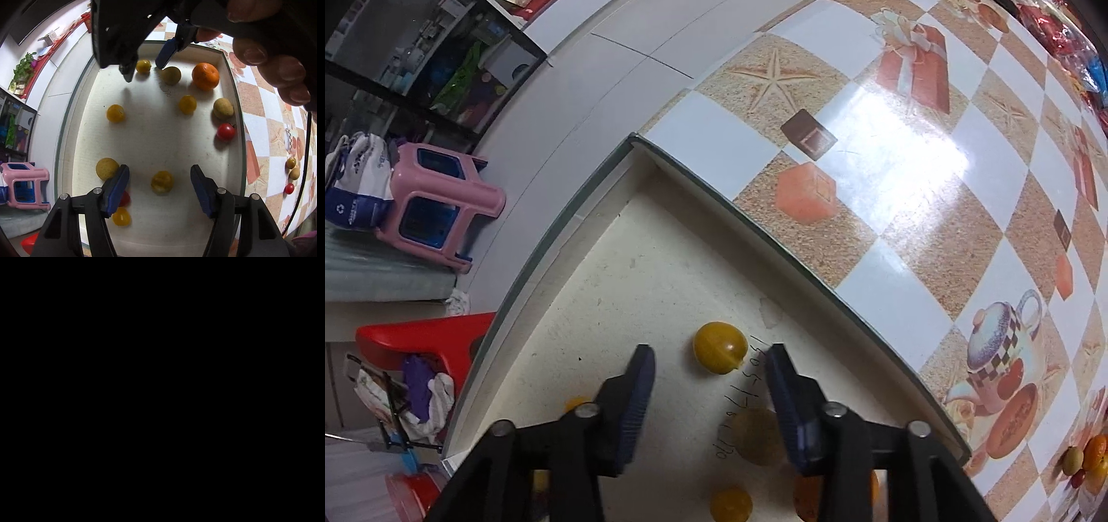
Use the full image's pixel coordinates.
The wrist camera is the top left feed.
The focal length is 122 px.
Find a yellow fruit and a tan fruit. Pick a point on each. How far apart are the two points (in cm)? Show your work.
Yellow fruit: pixel (162, 181), depth ≈ 11.9 cm
Tan fruit: pixel (107, 168), depth ≈ 11.0 cm
Difference across the image ≈ 5.7 cm
Depth difference = 11.9 - 11.0 = 0.9 cm
Straight-line distance = √(difference across the image² + depth difference²) = √(5.7² + 0.9²) = 5.8 cm
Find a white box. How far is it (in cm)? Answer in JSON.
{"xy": [230, 85], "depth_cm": 13.6}
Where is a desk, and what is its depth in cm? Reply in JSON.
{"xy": [263, 110], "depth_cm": 15.5}
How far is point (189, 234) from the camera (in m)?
0.112
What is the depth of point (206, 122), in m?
0.147
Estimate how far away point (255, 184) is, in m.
0.127
